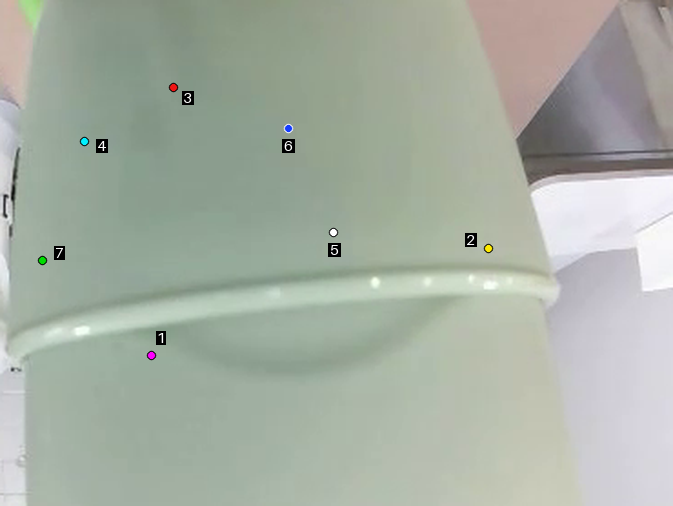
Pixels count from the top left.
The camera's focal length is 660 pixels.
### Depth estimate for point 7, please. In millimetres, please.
70

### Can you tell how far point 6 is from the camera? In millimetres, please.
68

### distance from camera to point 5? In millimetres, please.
65

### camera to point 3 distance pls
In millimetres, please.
70

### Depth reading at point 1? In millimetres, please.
63

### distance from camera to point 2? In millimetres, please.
71

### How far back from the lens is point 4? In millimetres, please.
72

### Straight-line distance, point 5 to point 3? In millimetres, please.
25

